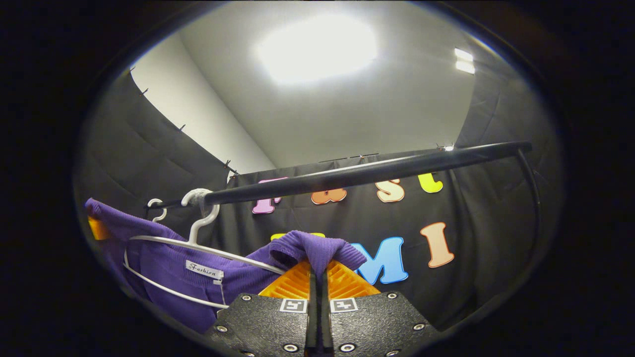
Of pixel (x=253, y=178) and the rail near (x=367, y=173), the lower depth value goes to the rail near (x=367, y=173).
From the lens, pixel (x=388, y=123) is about 88 inches away.
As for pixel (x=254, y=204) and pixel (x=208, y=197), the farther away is pixel (x=254, y=204).
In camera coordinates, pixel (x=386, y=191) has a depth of 36 inches.
